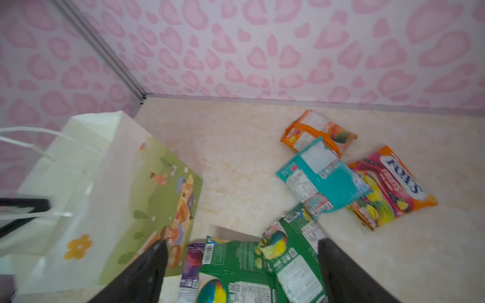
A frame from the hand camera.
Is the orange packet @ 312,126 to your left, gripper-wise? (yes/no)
No.
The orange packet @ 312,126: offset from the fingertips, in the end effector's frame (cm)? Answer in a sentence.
Using the gripper's own axes, the move from the fingertips to the orange packet @ 312,126 is 19.0 cm right, 5.5 cm down and 35.8 cm forward.
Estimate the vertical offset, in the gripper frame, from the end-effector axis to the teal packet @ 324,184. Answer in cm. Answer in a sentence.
The gripper's vertical error to the teal packet @ 324,184, expressed in its own frame, is 13.5 cm down.
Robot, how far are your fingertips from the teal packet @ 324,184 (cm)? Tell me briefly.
32.6 cm from the fingertips.
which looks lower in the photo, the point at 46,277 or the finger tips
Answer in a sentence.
In the photo, the point at 46,277 appears lower than the finger tips.
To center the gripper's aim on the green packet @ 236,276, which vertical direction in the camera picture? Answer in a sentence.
Go down to aim at the green packet @ 236,276.
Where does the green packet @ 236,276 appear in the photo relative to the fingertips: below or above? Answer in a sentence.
In the photo, the green packet @ 236,276 is below the fingertips.
